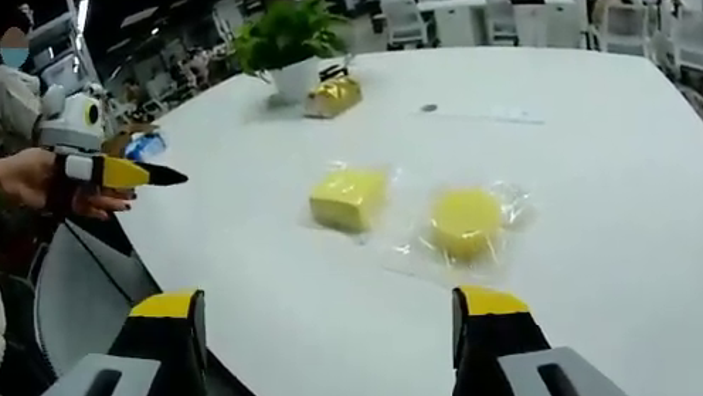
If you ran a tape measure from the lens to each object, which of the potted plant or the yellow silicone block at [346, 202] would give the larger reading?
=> the potted plant
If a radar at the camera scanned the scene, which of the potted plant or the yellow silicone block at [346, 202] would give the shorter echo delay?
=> the yellow silicone block
